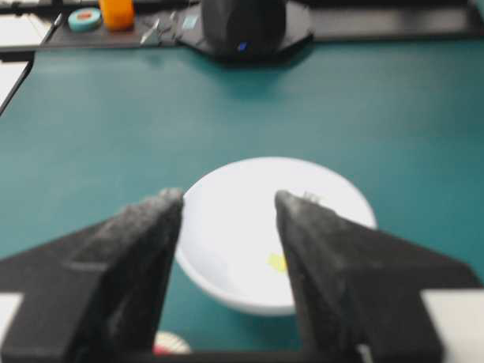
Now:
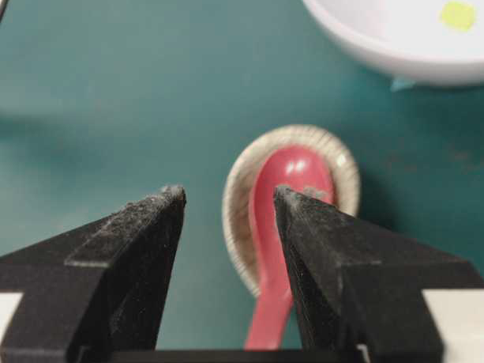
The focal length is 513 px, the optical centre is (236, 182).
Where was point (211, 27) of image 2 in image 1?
hidden
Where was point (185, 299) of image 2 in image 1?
out of view
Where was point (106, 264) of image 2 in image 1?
on the gripper
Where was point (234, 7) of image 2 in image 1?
hidden
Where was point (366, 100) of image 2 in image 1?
[211, 317]
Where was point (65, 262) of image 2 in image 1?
on the gripper
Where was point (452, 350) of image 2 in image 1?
on the gripper
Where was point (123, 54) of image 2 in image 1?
hidden
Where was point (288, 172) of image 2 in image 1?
out of view
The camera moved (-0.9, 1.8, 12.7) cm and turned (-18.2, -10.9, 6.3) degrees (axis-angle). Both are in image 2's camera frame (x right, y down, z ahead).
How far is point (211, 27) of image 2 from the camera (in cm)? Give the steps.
Same point in image 1: hidden, so can't triangulate
Estimated depth ~ 34.1 cm
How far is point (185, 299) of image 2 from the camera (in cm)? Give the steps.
Same point in image 1: out of view, so can't triangulate
Estimated depth ~ 25.5 cm
